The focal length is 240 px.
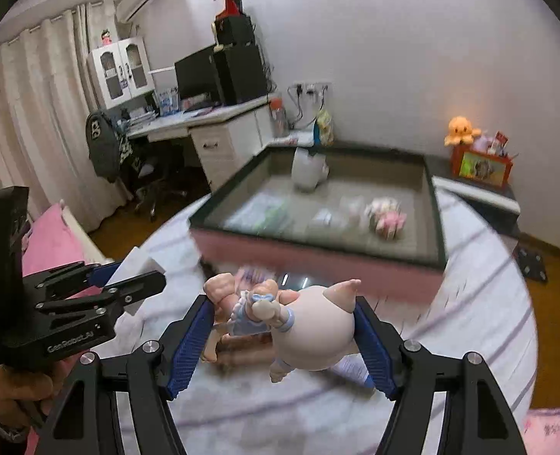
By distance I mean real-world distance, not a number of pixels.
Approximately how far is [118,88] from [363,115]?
215.5 cm

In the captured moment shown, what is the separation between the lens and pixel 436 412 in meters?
0.11

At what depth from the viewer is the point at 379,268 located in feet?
0.62

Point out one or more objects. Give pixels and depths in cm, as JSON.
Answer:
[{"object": "charger", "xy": [146, 268], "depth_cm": 16.3}, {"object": "pink pig figurine", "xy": [315, 326], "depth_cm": 9.3}]

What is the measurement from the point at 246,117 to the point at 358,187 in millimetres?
1059

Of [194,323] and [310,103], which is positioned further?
[310,103]

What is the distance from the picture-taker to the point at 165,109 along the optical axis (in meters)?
1.92

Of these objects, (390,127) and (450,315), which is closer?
(450,315)

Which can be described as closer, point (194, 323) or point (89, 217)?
point (194, 323)

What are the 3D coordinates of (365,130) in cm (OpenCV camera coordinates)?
(50.3, -57.6, 126.1)

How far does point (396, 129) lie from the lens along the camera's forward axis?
1152 millimetres

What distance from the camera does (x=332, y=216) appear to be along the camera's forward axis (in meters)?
0.24

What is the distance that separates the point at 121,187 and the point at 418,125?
2.71 m

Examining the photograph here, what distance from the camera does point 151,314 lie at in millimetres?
232

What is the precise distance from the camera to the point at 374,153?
350 mm

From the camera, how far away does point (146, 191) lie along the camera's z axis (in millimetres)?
1842

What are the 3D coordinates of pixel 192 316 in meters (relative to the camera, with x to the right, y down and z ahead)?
(-0.038, 0.038, 0.093)

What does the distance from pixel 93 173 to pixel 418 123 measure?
9.078 ft
